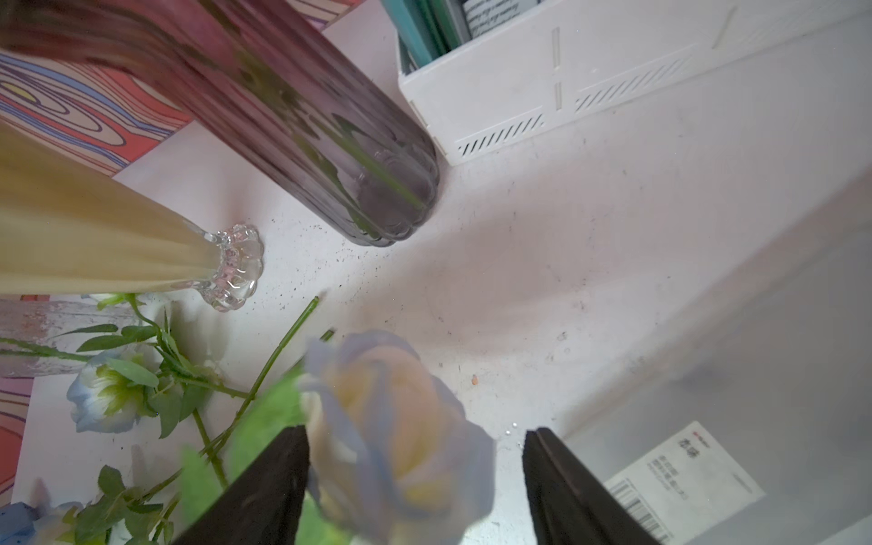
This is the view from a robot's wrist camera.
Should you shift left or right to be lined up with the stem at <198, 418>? Left.
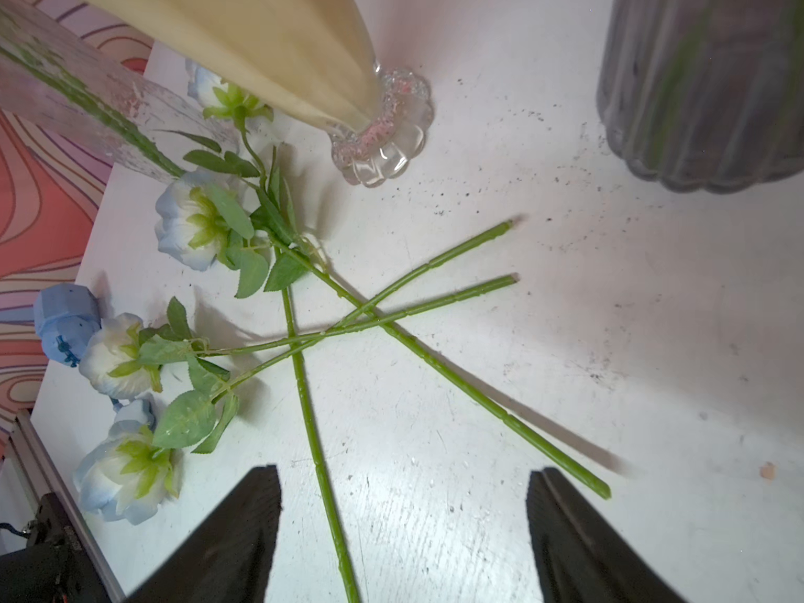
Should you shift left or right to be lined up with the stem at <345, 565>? Left.
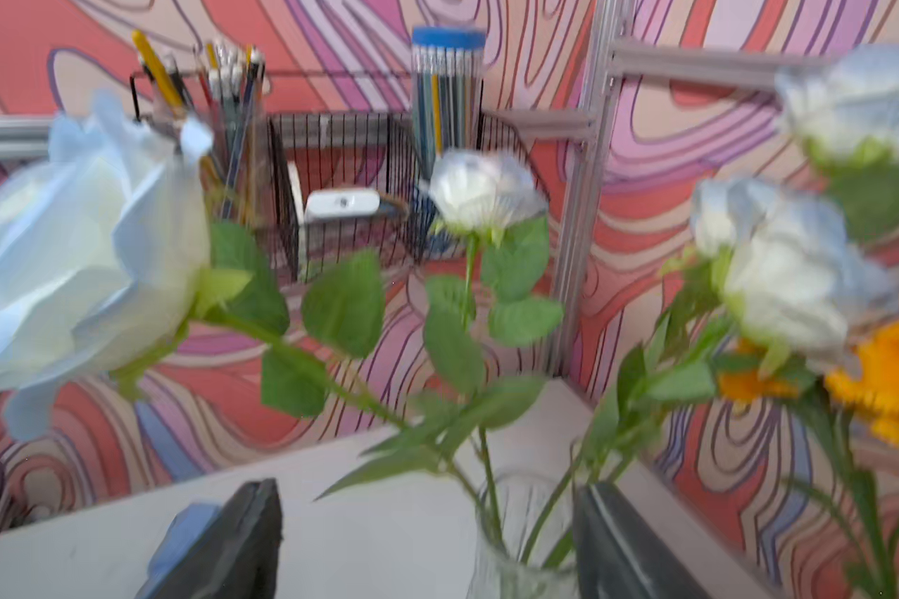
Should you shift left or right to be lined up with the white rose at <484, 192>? Right.
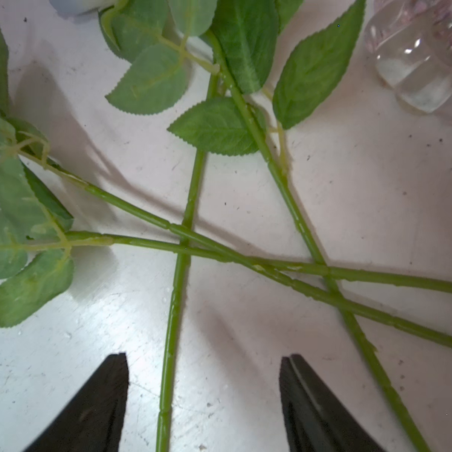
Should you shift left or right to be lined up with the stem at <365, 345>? Right.
